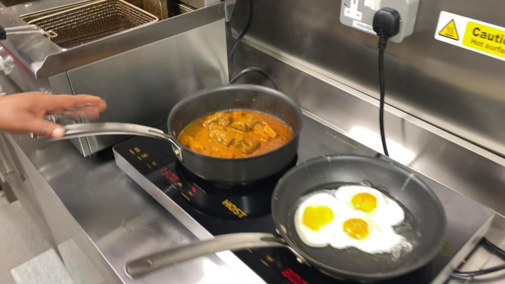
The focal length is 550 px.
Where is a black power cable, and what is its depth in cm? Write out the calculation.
Position in the image: (384, 33)
Opposite edges: (384, 152), (386, 8)
Span in pixels = √((386 - 384)² + (152 - 8)²) = 144 px
True span ≈ 24.9 cm
Distance from the camera = focal length · true span / span in pixels = 550 · 24.9 / 144 = 95.1 cm
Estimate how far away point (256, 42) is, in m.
1.339
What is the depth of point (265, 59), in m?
1.305
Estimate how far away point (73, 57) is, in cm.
94.7
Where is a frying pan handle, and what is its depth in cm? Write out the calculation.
Position in the image: (200, 251)
Opposite edges: (124, 268), (282, 239)
Span in pixels = √((282 - 124)² + (268 - 239)²) = 161 px
True span ≈ 21.2 cm
Distance from the camera = focal length · true span / span in pixels = 550 · 21.2 / 161 = 72.4 cm
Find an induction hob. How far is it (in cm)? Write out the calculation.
Position in the image: (256, 206)
Opposite edges: (119, 167), (477, 243)
Span in pixels = √((477 - 119)² + (243 - 167)²) = 366 px
True span ≈ 61.6 cm
Distance from the camera = focal length · true span / span in pixels = 550 · 61.6 / 366 = 92.6 cm
